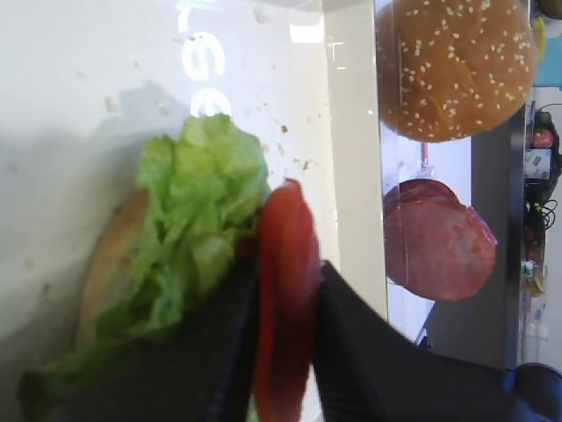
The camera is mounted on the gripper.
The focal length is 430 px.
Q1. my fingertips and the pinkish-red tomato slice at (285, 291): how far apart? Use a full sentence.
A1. The gap between the jaw tips and the pinkish-red tomato slice at (285, 291) is about 24 mm.

